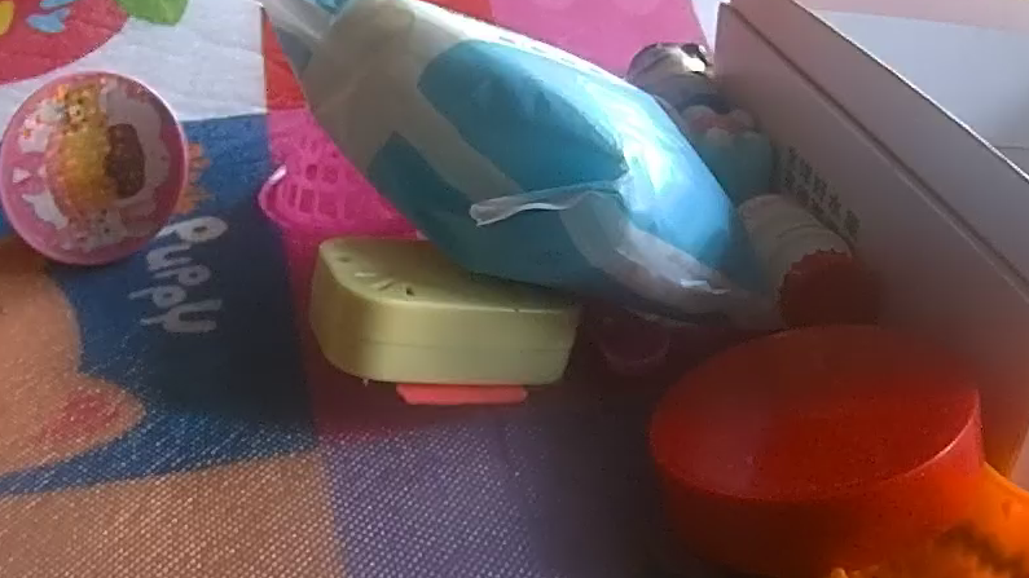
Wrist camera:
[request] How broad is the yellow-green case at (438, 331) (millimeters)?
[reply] About 28 millimeters across.
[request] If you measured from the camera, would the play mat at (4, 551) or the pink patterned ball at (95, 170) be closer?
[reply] the play mat
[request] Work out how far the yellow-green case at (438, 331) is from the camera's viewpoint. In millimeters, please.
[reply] About 188 millimeters from the camera.
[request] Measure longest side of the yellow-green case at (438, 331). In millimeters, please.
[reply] around 56 millimeters
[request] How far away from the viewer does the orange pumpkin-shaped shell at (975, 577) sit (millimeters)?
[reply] 148 millimeters or so.
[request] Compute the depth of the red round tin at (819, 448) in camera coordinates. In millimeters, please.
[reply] It's roughly 157 millimeters from the lens.
